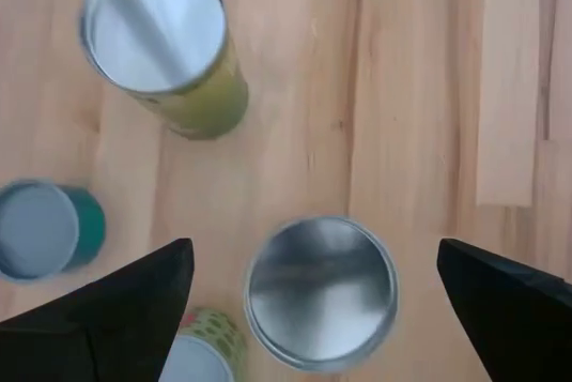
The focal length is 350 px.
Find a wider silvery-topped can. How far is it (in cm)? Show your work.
Location: (156, 40)
Edges: (95, 67), (237, 67)
Size in the image = 237 - 95 = 142 px
Physical size ≈ 6.8 cm
Depth = focal length × physical size / size in the image = 350 × 6.8 / 142 = 16.8 cm
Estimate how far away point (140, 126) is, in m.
0.252
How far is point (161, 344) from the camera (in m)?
0.084
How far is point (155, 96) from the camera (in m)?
0.159
